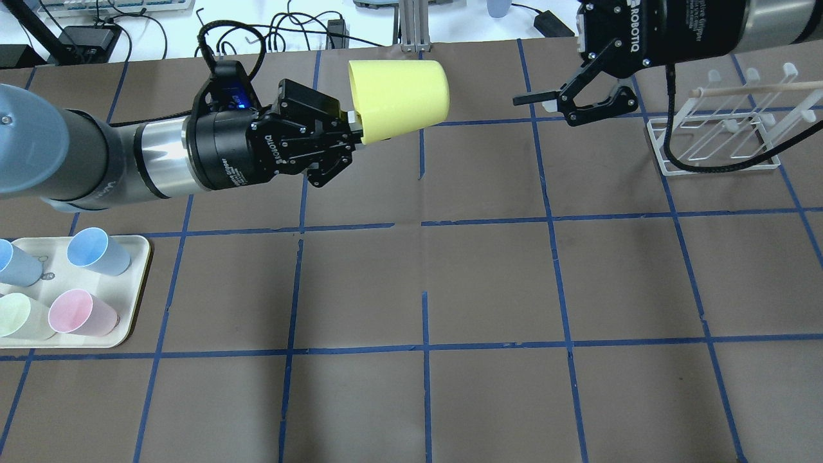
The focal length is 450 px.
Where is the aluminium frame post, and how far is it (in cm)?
(415, 30), 100.5 cm
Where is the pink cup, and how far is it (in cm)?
(74, 311), 80.7 cm
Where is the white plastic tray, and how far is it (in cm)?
(59, 274), 87.7 cm
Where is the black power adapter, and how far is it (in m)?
(546, 22), 1.161 m
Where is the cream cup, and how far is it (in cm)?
(21, 316), 79.0 cm
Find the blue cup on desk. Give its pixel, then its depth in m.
(497, 8), 1.180 m
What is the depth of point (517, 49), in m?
1.052
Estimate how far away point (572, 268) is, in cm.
83.2
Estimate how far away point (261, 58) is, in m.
1.092
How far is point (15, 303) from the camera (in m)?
0.797
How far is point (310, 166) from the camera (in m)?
0.480
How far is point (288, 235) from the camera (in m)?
0.893
